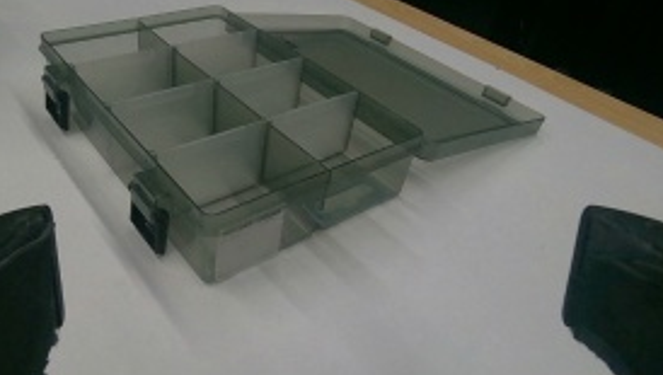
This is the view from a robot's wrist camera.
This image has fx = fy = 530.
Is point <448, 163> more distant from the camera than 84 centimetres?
No.

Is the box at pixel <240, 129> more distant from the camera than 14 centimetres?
Yes.

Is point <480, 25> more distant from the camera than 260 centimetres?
No.

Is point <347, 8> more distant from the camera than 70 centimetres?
No.

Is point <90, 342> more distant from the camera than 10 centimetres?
Yes.

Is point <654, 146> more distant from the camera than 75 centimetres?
No.

